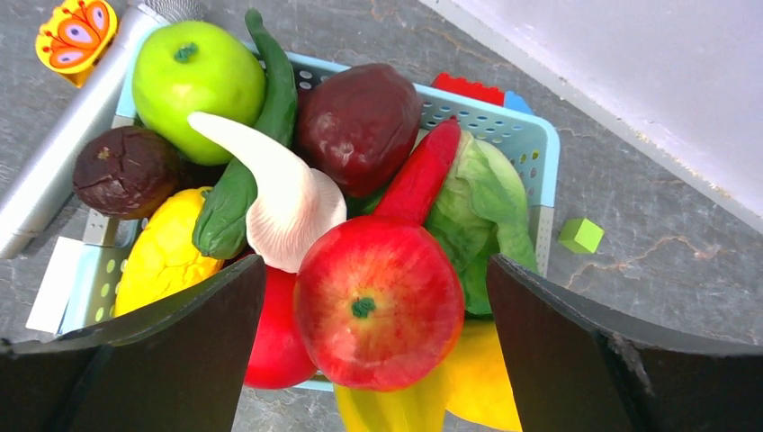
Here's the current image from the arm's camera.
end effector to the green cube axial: 13.1 cm
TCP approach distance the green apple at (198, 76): 10.6 cm
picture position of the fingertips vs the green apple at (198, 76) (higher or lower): Lower
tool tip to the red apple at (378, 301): 1.6 cm
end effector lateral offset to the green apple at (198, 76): Left by 9.5 cm
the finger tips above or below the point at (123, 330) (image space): Above
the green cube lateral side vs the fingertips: Right
